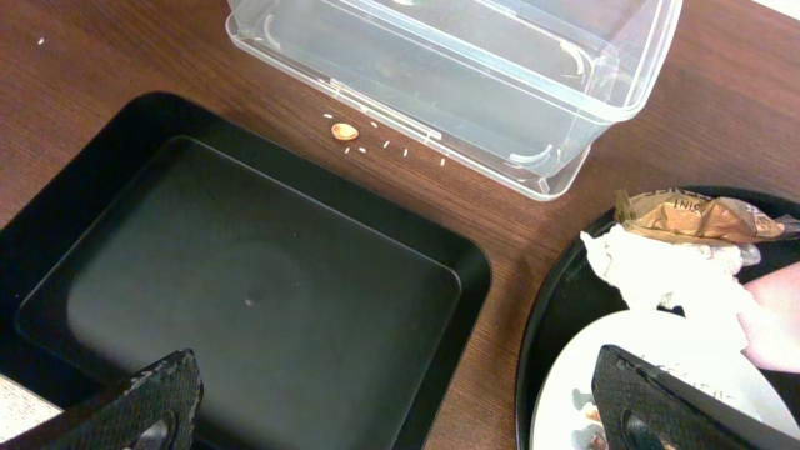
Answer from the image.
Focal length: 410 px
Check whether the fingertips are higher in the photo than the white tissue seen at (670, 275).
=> No.
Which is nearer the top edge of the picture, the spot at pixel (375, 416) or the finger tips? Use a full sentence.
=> The finger tips are nearer the top of the picture than the spot at pixel (375, 416).
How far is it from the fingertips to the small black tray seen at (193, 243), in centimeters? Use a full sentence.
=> From the fingertips, the distance to the small black tray seen at (193, 243) comes to 23.6cm.
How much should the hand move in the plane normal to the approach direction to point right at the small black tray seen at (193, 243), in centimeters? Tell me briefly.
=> You'd move 14.4cm to the left and 6.2cm down.
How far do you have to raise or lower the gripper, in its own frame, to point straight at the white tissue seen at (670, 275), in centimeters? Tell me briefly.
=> It's 7.8cm down in the gripper's frame.
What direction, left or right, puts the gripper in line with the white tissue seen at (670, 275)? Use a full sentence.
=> To line up with the white tissue seen at (670, 275), the gripper must shift right.
